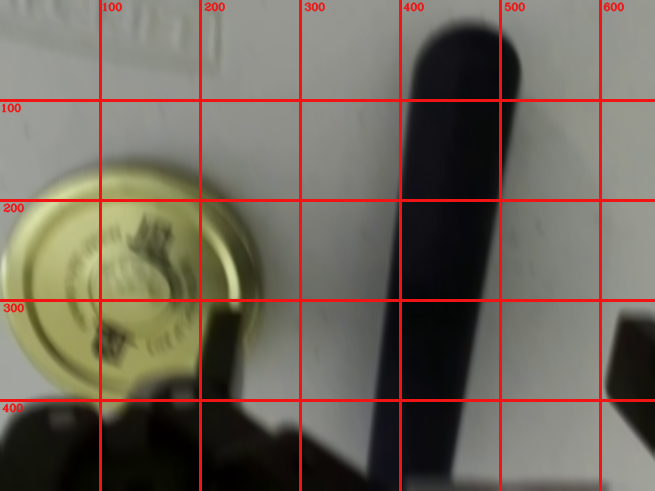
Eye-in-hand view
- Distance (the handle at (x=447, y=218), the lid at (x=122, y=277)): 3.2 in
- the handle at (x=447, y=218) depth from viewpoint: 6.2 in
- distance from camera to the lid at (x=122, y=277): 6.7 in
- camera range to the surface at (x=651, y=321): 6.0 in
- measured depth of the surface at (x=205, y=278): 6.8 in
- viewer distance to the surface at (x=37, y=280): 6.7 in
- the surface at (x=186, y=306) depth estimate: 6.8 in
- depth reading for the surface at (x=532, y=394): 7.6 in
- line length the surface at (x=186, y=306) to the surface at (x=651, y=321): 4.3 in
